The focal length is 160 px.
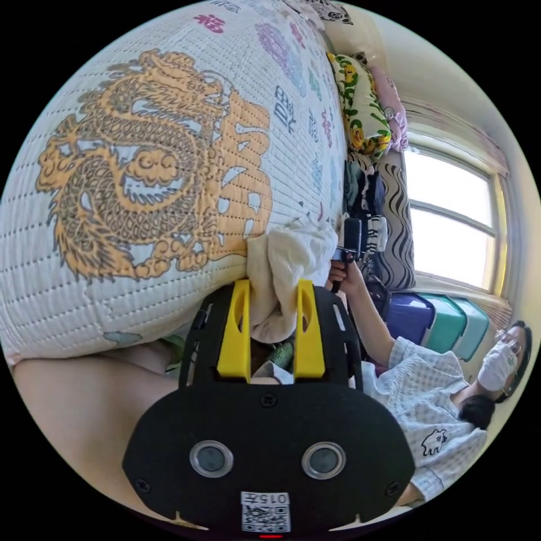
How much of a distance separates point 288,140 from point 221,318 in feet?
0.67

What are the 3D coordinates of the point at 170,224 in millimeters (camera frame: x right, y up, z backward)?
(-52, 27, -69)

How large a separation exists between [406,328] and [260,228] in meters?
0.95

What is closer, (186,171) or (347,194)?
(186,171)

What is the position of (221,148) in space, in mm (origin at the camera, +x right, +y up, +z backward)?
(-34, 85, -82)

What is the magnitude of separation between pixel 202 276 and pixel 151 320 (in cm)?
4.2

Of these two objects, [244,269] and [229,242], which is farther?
[244,269]

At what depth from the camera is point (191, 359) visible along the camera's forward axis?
0.07 m

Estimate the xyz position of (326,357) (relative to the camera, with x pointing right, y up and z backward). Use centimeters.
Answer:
(2.5, -3.7, -6.6)

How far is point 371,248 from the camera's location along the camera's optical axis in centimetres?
56.4

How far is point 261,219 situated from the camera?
0.14m

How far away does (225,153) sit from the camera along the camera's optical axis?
3.40 inches

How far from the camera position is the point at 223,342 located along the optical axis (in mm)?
73

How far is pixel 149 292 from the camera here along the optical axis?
68 mm

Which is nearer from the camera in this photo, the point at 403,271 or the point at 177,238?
the point at 177,238

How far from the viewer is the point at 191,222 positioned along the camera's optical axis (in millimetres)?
80

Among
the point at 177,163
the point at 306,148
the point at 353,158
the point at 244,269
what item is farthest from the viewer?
the point at 353,158

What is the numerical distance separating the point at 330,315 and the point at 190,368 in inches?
3.13

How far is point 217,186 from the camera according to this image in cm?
8.9

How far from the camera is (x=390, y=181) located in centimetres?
80.2

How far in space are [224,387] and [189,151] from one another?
0.380ft

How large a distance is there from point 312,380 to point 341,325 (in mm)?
35

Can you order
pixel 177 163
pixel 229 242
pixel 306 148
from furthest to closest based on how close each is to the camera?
pixel 306 148
pixel 229 242
pixel 177 163
